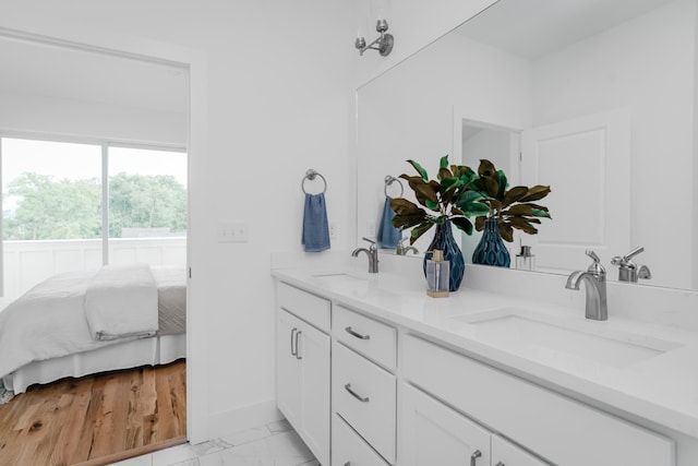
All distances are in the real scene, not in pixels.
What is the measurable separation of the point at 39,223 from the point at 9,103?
1355 millimetres

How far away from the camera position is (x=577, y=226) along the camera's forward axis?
122cm

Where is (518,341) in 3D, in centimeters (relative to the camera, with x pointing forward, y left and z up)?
(85, -38, -24)

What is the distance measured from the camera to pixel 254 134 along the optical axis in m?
2.06

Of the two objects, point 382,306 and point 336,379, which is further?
point 336,379

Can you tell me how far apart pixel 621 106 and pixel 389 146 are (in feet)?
3.85

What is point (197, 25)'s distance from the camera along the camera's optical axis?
75.2 inches

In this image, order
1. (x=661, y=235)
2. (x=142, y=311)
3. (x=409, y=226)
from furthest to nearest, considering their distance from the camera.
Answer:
(x=142, y=311) → (x=409, y=226) → (x=661, y=235)

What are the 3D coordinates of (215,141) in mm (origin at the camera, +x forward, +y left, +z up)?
(1951, 692, 474)

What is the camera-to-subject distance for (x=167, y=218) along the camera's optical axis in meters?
5.26

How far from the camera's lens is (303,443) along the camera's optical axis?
75.4 inches

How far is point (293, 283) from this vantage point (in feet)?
5.98

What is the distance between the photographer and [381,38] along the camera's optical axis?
2059mm

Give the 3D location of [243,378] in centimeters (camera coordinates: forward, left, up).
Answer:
(204, 57, -79)

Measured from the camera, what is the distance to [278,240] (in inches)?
84.0

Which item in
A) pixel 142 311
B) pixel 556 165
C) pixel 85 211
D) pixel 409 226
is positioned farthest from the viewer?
pixel 85 211

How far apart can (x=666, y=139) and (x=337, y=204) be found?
63.2 inches

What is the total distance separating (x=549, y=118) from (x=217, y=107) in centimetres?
154

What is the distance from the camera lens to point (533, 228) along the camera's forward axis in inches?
52.4

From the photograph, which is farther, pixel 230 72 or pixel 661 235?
pixel 230 72

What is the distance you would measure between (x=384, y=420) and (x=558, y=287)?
0.71 metres

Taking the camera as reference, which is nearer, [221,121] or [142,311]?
[221,121]

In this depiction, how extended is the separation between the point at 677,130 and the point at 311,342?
144 cm
